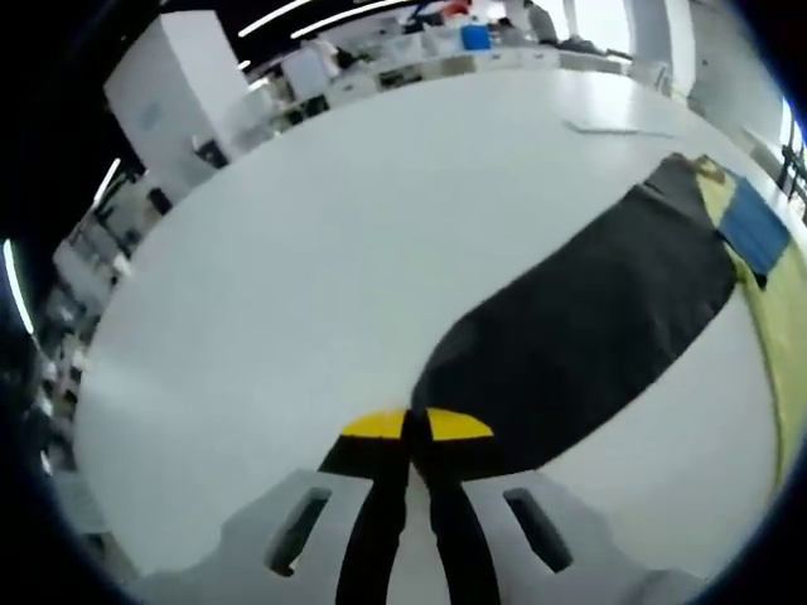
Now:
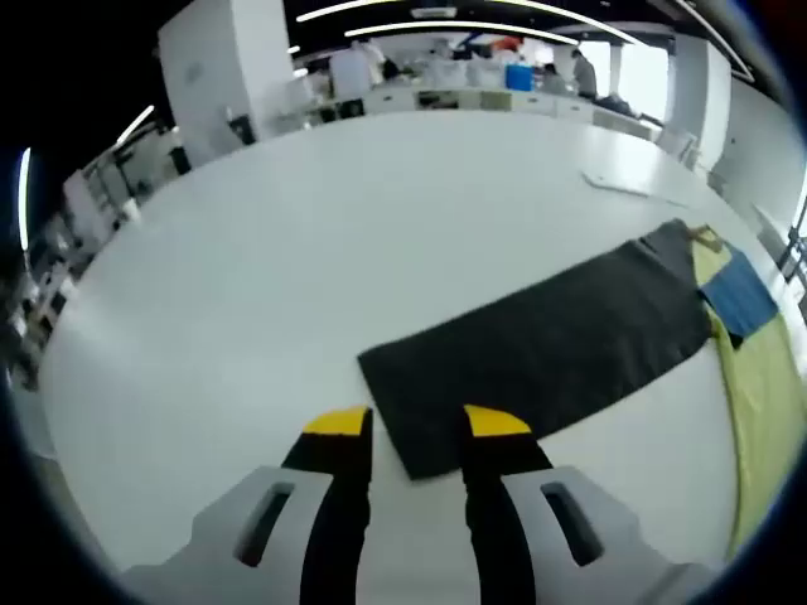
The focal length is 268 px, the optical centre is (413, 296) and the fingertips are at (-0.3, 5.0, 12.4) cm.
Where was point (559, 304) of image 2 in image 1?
[580, 274]
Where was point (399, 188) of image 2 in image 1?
[378, 177]
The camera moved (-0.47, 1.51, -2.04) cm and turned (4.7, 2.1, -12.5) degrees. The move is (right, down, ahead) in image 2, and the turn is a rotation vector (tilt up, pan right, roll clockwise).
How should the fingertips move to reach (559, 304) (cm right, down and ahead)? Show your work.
Same point in image 1: (580, 274)
Lens distortion: large, but it has little effect on this depth
Corrected for the turn = (580, 274) rotated by (-4.7, -2.1, 12.5) degrees = (565, 331)
Parallax in y = 331 - 304 = 27 px
Pixels from centre = 331 - 296 = 35 px
Depth = (focal length * move down - pixels from centre * move ahead) / parallax = (268 * 1.51 - 35 * (-2.04)) / 27 = (404.68 - (-71.4)) / 27 = 476.08 / 27 = 17.6 cm
Right of the camera: about 10.7 cm
Down from the camera: about 0.6 cm
Offset = (right, down, depth) - fingertips = (10.7, 0.6, 17.6) - (-0.3, 5.0, 12.4) = (11.0, -4.4, 5.2) cm
Is that point where the fingertips would close? no
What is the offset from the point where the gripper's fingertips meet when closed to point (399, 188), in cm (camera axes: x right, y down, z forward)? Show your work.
Same point in image 1: (378, 177)
Lens distortion: small
Corrected for the turn = (378, 177) rotated by (-4.7, -2.1, 12.5) degrees = (393, 196)
Parallax in y = 196 - 188 = 8 px, too small to triangulate
Depth: about 31.6 cm
Right of the camera: about -1.8 cm
Down from the camera: about -13.5 cm
Offset = (right, down, depth) - fingertips = (-1.8, -13.5, 31.6) - (-0.3, 5.0, 12.4) = (-1.5, -18.5, 19.2) cm
Is that point where the fingertips would close? no
